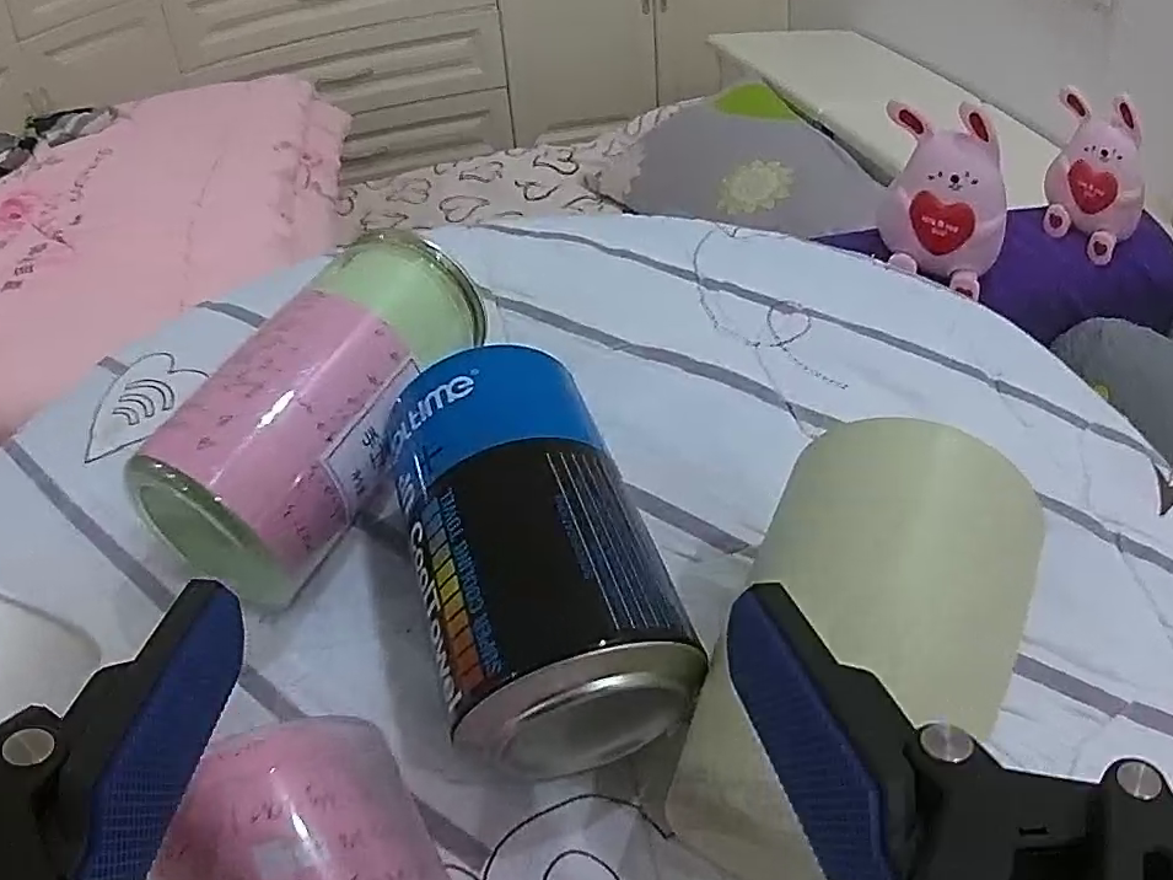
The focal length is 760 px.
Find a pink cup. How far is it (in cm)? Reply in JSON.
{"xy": [300, 872], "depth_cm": 12.1}
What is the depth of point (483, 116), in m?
1.815
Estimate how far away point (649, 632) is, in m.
0.156
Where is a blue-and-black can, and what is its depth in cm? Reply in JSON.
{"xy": [566, 649], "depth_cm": 15.2}
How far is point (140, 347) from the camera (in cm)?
35.8
